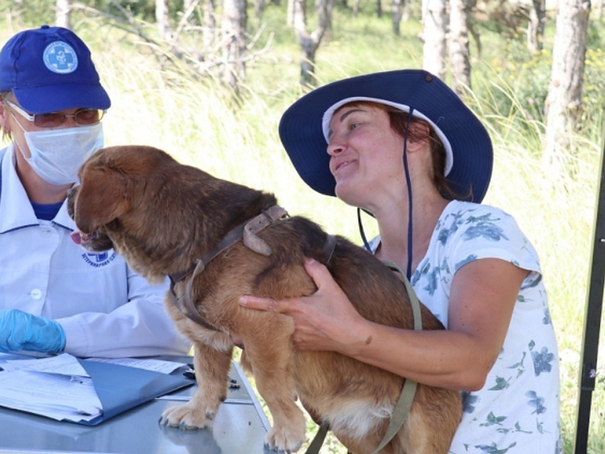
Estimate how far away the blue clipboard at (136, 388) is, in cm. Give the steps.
Edges: (84, 369), (194, 382)
True size ≈ 28.9 cm
Size in pixels = √((194 − 84)² + (382 − 369)²) = 111 px
Focal length ≈ 860 px
Depth = focal length × true size ÷ size in pixels = 860 × 28.9 ÷ 111 = 223.9 cm
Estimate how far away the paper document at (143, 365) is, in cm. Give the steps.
Edges: (90, 358), (182, 371)
True size ≈ 27.4 cm
Size in pixels = √((182 − 90)² + (371 − 358)²) = 93 px
Depth = focal length × true size ÷ size in pixels = 860 × 27.4 ÷ 93 = 253.4 cm
